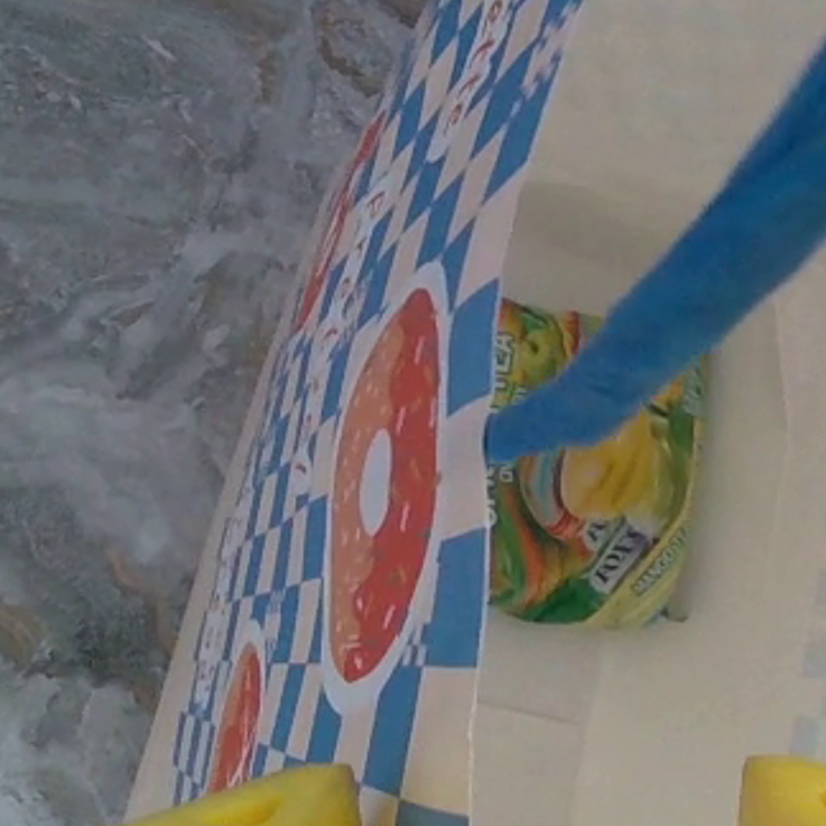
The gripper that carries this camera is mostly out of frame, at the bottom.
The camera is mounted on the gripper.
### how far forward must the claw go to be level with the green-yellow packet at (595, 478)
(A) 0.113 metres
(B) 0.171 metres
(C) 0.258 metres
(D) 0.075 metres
(C) 0.258 metres

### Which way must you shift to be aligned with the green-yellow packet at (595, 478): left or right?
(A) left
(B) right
(B) right

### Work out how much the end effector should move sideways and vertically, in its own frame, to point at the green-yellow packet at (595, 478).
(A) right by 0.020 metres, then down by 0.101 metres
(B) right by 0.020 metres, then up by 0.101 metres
(A) right by 0.020 metres, then down by 0.101 metres

